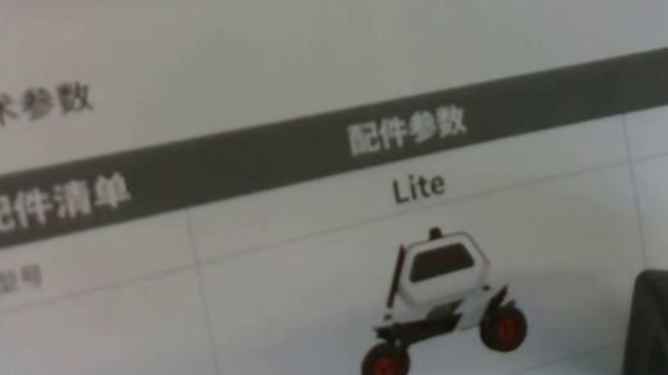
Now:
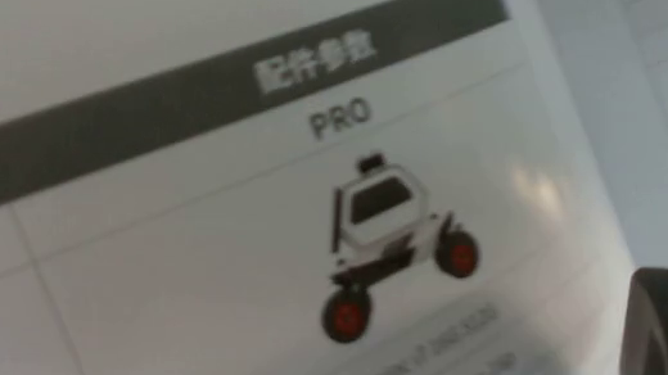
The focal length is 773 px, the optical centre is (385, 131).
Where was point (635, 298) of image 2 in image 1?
on the gripper
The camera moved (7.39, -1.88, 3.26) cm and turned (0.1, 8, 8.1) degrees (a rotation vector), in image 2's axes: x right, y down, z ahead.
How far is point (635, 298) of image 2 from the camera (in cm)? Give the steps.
Match in image 1: it moves with the camera, so can't triangulate
Depth by eye ~ 11.0 cm
